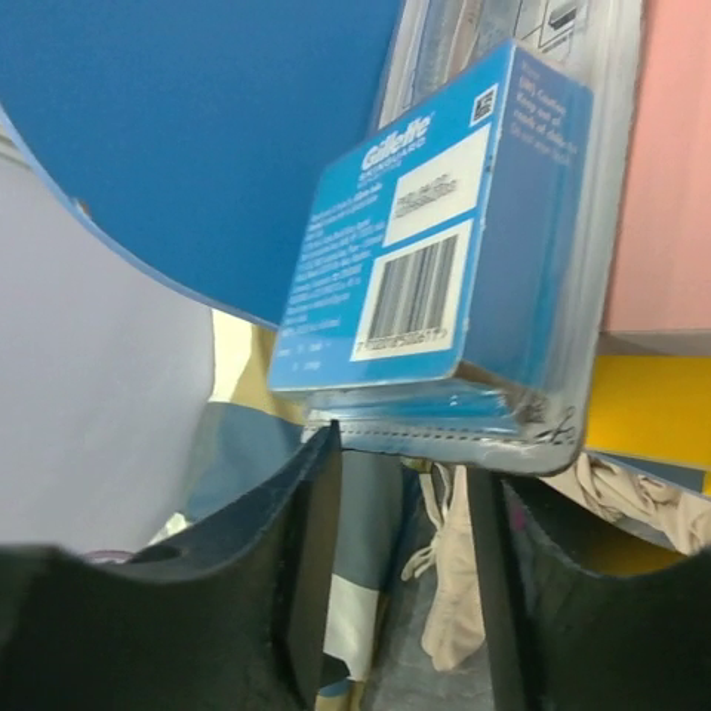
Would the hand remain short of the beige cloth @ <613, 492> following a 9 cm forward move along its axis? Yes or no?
yes
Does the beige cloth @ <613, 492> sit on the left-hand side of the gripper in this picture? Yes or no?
no
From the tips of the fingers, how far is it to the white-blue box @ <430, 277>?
I estimate 5.3 cm.
